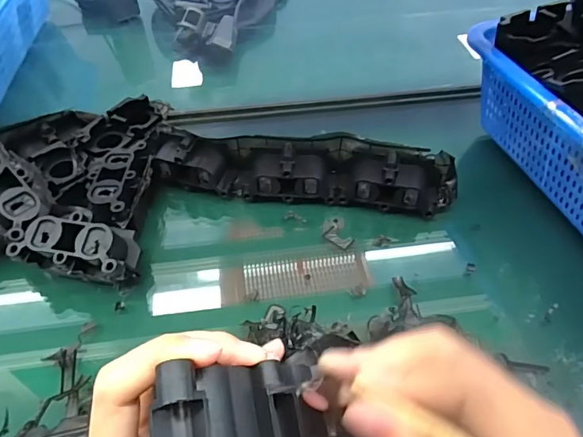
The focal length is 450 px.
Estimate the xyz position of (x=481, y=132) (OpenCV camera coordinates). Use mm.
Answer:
(231, -106, 544)

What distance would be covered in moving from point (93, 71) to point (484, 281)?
80.3 centimetres

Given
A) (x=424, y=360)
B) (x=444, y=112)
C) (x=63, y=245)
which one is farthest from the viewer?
(x=444, y=112)

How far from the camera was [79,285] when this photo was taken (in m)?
0.41

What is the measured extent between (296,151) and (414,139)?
0.712ft

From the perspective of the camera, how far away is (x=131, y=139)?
48.6cm

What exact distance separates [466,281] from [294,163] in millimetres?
281

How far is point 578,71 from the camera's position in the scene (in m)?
0.38

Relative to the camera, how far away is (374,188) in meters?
0.44

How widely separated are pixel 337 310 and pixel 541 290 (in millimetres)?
240

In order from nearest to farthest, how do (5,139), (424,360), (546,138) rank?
1. (424,360)
2. (546,138)
3. (5,139)

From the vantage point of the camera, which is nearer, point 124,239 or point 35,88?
point 124,239

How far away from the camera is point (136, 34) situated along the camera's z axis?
0.80m

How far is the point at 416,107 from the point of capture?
0.58 m

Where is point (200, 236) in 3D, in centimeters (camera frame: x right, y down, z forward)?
(-20.6, 4.0, 100.4)

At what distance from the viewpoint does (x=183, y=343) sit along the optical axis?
6.40 inches

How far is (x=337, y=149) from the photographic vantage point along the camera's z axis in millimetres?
456

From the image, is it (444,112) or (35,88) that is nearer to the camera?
(444,112)

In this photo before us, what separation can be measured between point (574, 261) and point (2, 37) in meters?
0.73

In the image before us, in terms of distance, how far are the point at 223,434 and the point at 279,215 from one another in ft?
1.08

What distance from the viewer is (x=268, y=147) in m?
0.45

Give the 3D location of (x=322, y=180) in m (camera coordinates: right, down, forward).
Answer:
(0.031, -0.039, 0.449)

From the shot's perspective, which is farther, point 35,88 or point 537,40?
point 35,88
